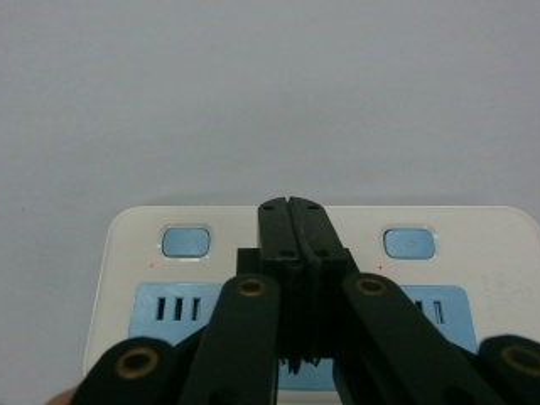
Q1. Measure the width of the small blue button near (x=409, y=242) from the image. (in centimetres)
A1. Around 1.2cm, I'd say.

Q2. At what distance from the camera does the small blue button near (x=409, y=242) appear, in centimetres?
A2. I'd estimate 13.6cm.

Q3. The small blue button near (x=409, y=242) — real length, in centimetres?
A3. I'd guess 1.8cm.

